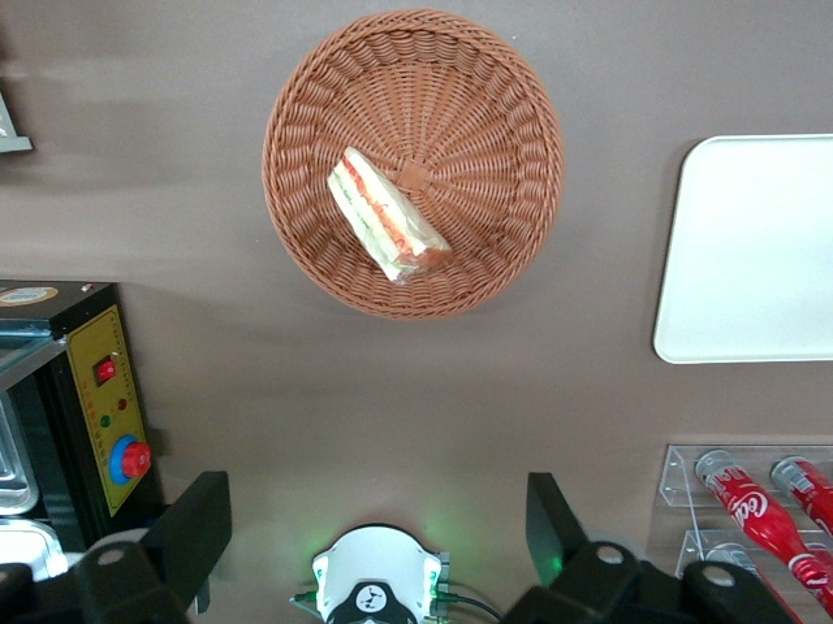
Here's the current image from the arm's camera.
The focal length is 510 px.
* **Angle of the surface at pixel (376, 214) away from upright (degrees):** 47
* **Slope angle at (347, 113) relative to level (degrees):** 1
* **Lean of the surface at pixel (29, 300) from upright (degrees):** 1
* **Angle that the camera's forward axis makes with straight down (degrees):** 21
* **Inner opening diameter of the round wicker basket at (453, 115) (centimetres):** 27.5
